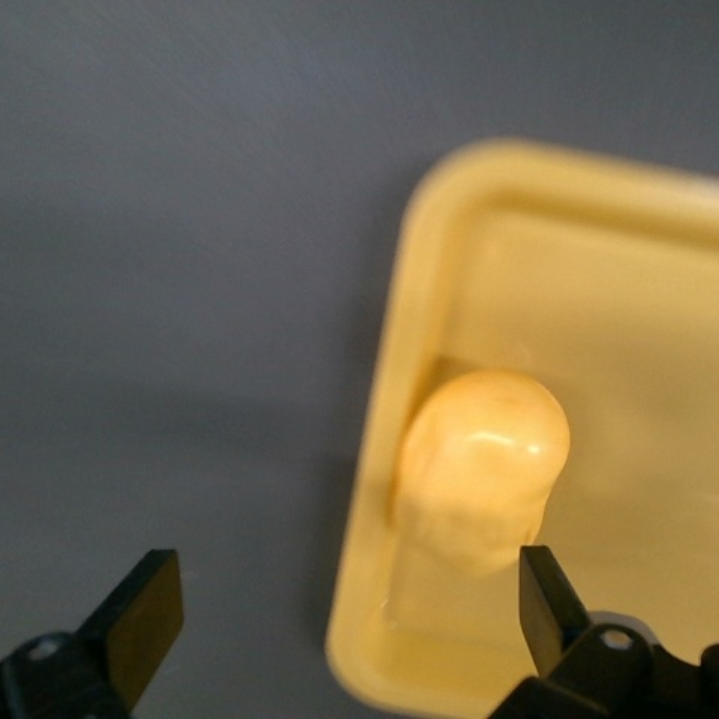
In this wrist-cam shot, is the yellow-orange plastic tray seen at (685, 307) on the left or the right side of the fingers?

right

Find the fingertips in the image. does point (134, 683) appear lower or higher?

lower

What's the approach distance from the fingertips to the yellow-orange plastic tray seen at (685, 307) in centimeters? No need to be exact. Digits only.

9

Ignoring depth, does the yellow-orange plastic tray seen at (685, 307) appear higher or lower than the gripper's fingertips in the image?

higher

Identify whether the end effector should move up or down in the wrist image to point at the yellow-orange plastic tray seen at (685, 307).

up

